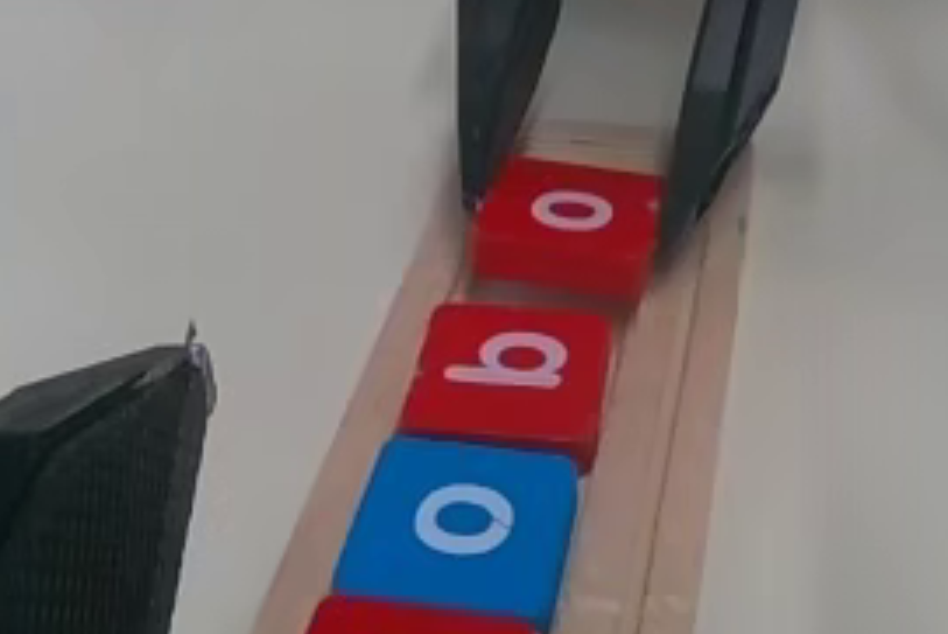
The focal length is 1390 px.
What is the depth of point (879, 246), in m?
0.266
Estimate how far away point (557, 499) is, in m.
0.202
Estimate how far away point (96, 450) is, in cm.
8.2
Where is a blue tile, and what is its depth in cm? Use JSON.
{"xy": [467, 523], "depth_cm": 19.9}
